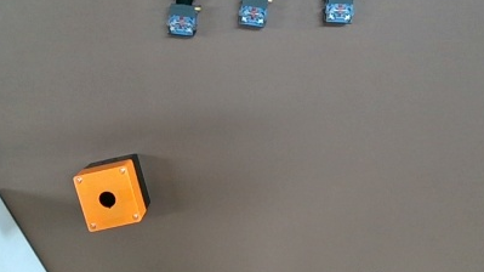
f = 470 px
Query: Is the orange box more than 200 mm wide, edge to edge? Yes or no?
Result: No.
